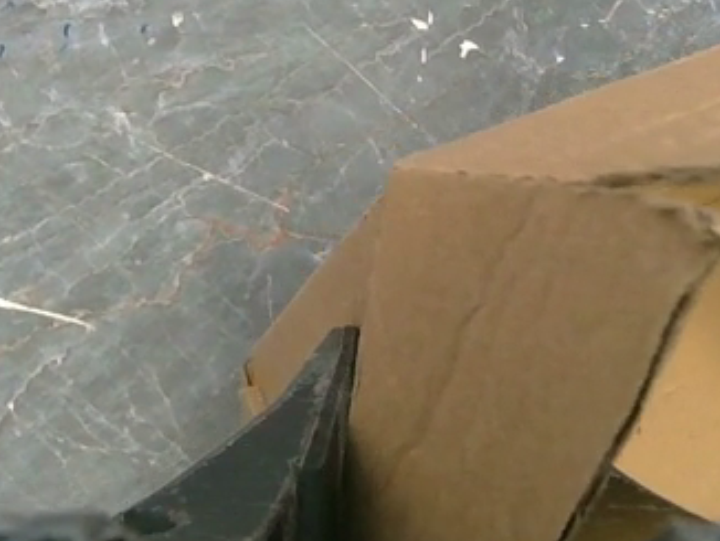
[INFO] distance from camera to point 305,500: 0.081 meters
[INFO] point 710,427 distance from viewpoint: 0.357 meters
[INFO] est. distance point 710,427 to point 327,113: 0.211 meters
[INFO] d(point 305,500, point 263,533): 0.012 meters
